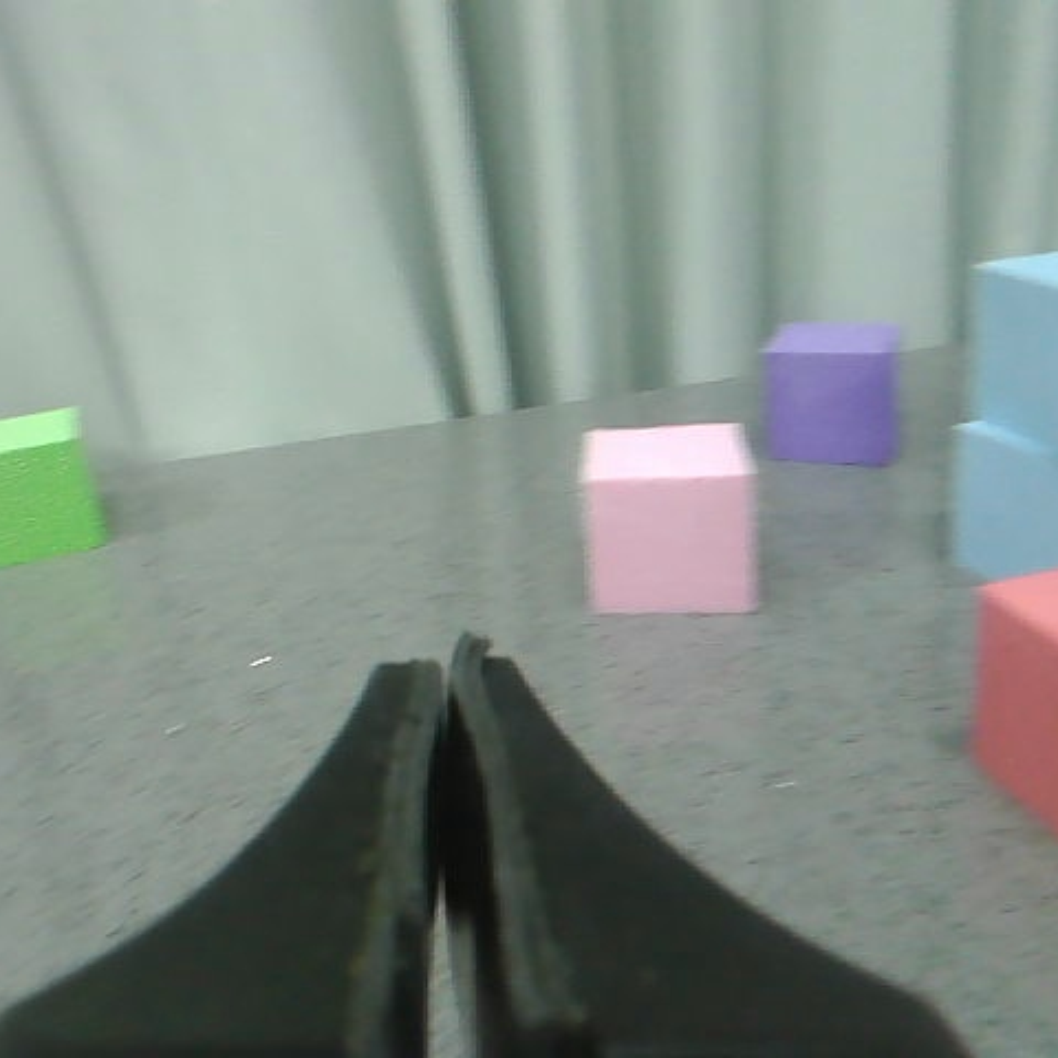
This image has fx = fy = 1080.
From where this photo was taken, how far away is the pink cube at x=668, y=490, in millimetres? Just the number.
412
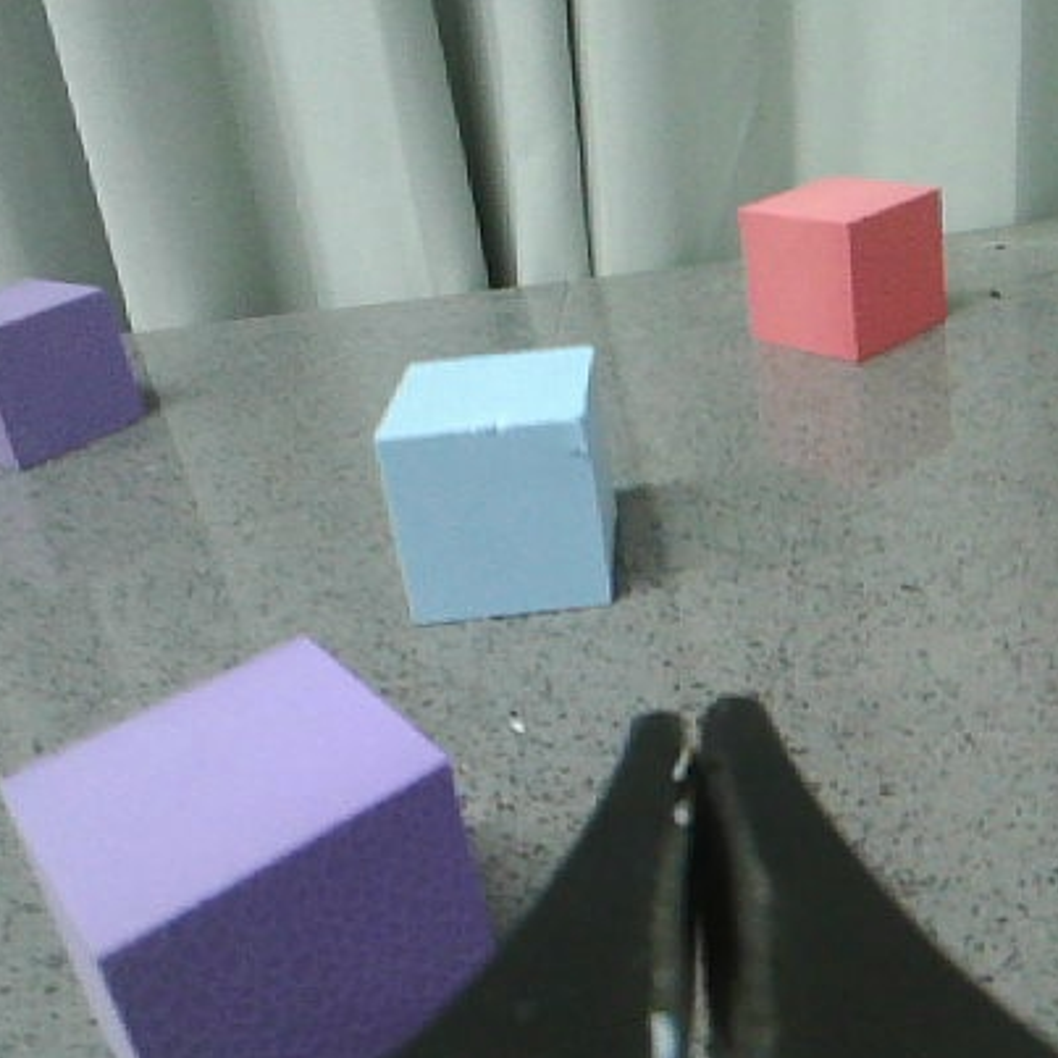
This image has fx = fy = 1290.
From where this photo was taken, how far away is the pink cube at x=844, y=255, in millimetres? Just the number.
518
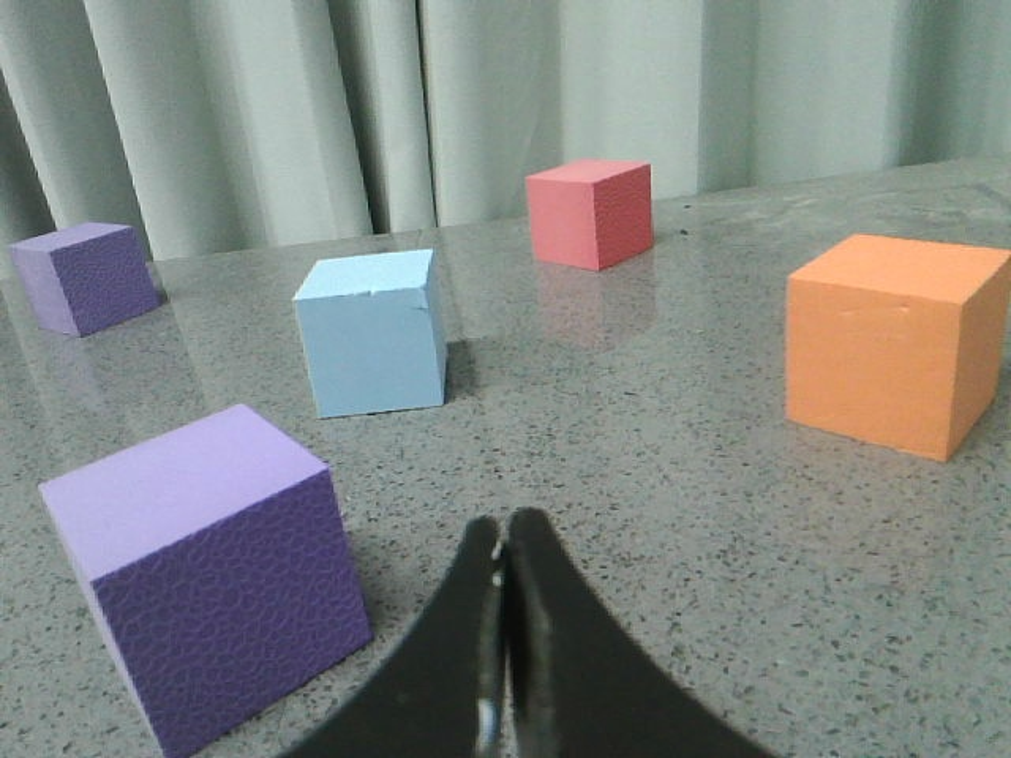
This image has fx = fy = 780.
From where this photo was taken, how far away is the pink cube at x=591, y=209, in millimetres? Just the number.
503
